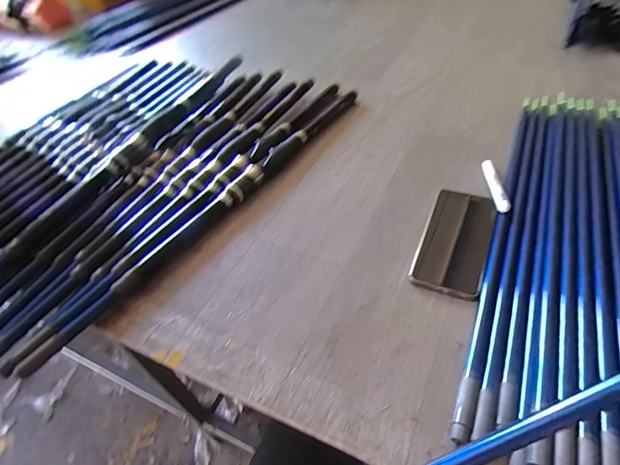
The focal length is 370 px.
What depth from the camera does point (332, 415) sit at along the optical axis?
0.324m

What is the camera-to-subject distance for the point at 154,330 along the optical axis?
40.3 centimetres

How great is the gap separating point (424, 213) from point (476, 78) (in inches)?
16.59

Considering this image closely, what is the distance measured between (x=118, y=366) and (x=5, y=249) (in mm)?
833

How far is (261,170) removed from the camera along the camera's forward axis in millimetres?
562

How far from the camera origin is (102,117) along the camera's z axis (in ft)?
2.269

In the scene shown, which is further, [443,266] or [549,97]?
[549,97]

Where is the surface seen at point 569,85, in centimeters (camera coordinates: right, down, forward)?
(48.6, -27.4, 68.4)

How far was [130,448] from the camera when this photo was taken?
1068 mm

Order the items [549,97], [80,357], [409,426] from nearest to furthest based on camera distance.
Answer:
[409,426] → [549,97] → [80,357]

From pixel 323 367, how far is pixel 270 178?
0.304 metres

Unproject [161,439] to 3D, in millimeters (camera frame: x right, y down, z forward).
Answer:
(-432, 608, 1083)

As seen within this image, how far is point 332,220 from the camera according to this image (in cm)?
49.9

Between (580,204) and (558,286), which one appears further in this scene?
(580,204)

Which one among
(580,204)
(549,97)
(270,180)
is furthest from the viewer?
(549,97)

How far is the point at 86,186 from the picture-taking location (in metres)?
0.544

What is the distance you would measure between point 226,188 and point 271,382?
285 mm

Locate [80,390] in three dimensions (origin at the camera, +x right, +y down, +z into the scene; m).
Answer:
(-0.735, 0.509, 1.203)

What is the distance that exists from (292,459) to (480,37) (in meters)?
0.988

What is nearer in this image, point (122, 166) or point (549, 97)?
point (122, 166)

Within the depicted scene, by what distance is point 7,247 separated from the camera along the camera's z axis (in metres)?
0.470

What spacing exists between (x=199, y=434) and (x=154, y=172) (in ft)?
2.741

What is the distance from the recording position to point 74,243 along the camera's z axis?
479 mm
